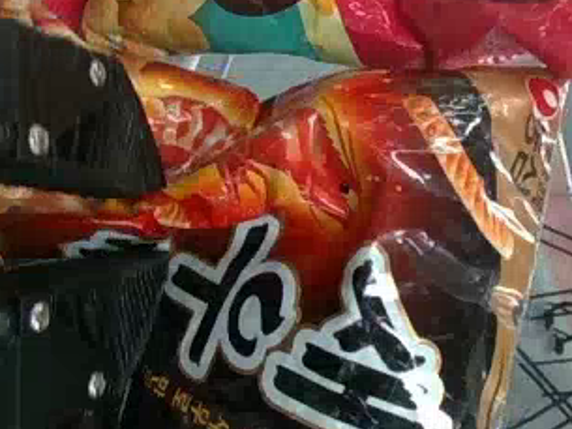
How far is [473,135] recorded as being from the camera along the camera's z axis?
0.16 m

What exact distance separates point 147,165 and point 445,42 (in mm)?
107

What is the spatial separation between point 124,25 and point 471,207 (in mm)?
143

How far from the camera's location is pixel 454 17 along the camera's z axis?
0.22m

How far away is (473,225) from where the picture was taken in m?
0.16

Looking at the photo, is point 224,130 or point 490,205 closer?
point 490,205

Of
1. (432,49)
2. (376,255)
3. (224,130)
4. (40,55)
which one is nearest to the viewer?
(40,55)

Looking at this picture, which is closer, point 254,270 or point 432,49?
point 254,270

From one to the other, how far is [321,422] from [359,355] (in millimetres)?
15

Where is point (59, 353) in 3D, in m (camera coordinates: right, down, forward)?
(-0.039, 0.024, 0.136)

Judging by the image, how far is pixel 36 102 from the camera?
135mm

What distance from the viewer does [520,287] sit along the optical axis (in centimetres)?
15.6

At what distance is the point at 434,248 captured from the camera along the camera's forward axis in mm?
157

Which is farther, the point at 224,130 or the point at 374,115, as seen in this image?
the point at 224,130

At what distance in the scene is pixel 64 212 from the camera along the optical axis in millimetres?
175

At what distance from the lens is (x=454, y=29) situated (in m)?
0.22

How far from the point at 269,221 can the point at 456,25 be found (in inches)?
3.93

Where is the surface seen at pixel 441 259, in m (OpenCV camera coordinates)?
(0.034, 0.010, 0.157)

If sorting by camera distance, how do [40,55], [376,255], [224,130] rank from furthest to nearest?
1. [224,130]
2. [376,255]
3. [40,55]

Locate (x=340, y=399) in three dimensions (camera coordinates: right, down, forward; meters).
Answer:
(0.011, 0.038, 0.150)

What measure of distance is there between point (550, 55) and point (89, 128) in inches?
5.36

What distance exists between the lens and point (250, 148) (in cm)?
17.1

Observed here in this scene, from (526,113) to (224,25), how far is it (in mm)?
108
